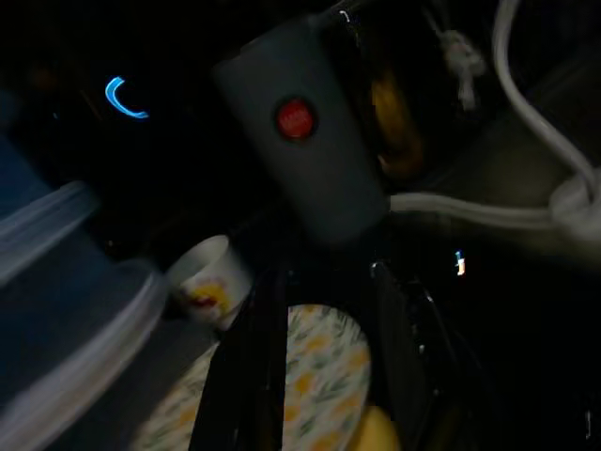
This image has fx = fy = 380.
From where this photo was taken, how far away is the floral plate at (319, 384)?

I'd estimate 267 mm.

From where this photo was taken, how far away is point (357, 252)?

I'd estimate 437 mm.

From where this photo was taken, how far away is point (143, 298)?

I'd estimate 318 mm.

